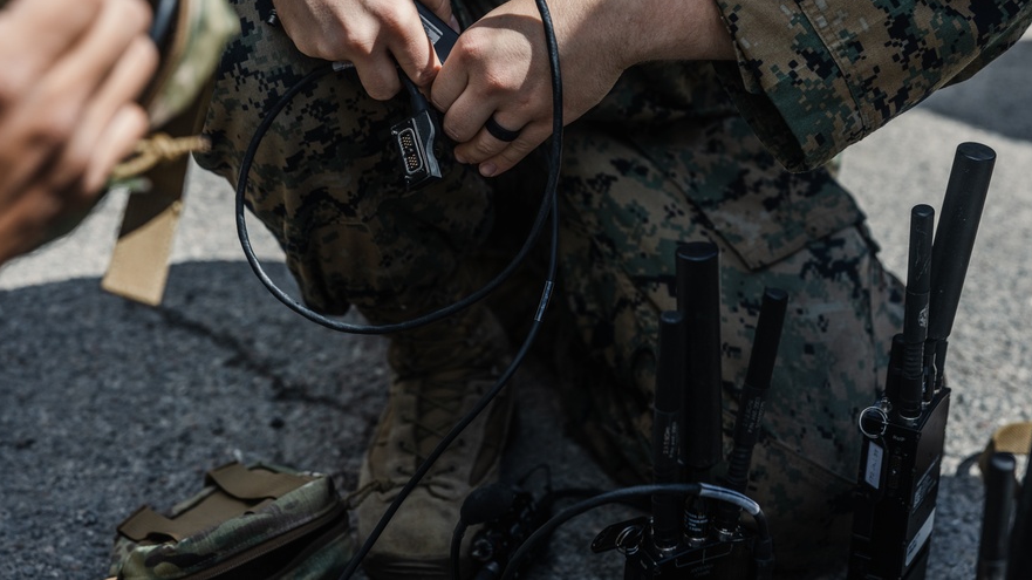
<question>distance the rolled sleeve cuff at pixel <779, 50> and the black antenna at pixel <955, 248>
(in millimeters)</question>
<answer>Roughly 169 millimeters.</answer>
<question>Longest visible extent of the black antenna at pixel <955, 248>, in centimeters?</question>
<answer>Roughly 15.5 centimeters.</answer>
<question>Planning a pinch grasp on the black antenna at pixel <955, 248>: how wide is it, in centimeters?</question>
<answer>Roughly 2.3 centimeters.</answer>
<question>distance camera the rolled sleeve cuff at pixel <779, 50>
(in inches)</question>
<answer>Roughly 44.6 inches.</answer>
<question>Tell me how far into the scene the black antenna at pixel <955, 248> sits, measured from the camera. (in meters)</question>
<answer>Roughly 1.067 meters.</answer>
